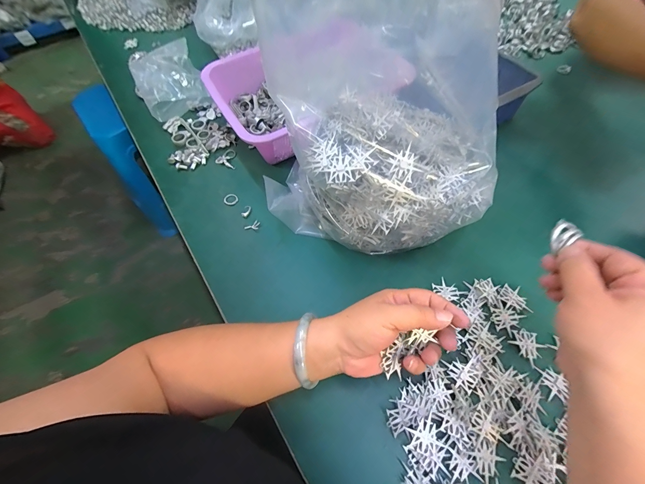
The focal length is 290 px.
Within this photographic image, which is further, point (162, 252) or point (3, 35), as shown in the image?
point (3, 35)

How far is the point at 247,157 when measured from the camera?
0.482 metres

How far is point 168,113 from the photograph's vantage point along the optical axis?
1.697 feet

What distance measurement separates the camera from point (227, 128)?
513 mm

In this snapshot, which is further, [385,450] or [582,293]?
[385,450]

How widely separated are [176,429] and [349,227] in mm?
242

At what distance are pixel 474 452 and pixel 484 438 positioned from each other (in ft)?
0.054

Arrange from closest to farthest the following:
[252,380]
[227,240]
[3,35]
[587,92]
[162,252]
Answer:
[252,380] < [227,240] < [587,92] < [162,252] < [3,35]

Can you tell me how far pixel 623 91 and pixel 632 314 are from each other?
56.8 centimetres

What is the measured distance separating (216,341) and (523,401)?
12.39 inches

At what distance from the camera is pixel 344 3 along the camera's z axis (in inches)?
20.85

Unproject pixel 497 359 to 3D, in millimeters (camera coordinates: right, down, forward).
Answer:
(191, 128, 314)

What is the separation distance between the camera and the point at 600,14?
441 millimetres

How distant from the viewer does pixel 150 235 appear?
3.985 ft

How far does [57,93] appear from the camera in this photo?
1568mm

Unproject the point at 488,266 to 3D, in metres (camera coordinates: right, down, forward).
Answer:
(0.218, 0.032, 0.380)

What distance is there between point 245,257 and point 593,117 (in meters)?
0.624

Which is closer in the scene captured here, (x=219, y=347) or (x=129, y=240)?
(x=219, y=347)

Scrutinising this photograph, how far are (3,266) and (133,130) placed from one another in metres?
1.209

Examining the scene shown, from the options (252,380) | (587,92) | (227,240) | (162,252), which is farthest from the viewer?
(162,252)

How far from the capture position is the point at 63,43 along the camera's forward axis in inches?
65.92

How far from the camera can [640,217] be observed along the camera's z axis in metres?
0.397

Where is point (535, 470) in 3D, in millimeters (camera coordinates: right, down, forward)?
(196, 210, 266)
